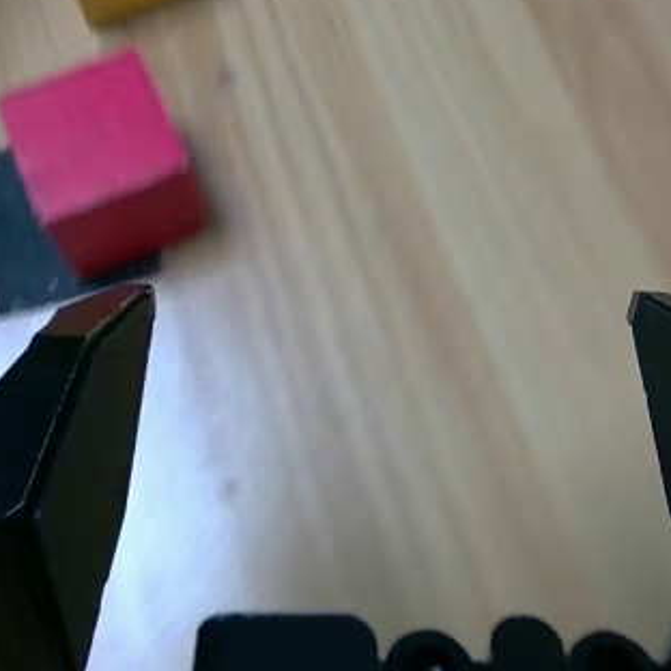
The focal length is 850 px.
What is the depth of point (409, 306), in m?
0.24
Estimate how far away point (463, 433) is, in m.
0.23
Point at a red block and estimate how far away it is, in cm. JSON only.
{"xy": [102, 158], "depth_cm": 21.1}
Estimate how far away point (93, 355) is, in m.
0.10
